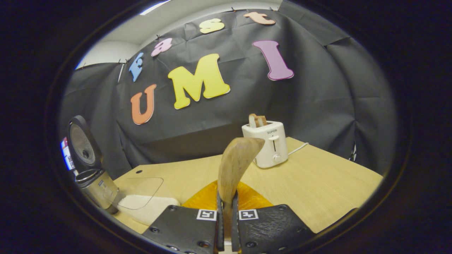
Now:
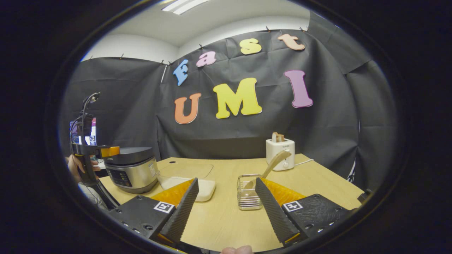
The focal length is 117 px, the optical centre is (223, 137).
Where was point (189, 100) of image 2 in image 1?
[144, 94]
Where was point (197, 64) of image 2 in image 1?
[152, 54]
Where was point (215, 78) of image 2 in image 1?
[170, 63]
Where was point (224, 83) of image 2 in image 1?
[180, 65]
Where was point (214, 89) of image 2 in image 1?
[169, 75]
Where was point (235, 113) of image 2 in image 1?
[196, 98]
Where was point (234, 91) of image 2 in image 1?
[192, 73]
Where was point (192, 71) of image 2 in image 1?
[147, 62]
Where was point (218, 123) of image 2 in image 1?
[178, 115]
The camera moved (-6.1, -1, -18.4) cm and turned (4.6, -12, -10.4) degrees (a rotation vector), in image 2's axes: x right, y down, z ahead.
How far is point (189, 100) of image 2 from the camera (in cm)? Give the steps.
Match in image 1: (144, 94)
Lens distortion: too large to triangulate
Depth by eye ≈ 101.0 cm
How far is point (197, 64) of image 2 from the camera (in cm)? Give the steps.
Match in image 1: (152, 54)
Lens distortion: too large to triangulate
Depth by eye ≈ 99.6 cm
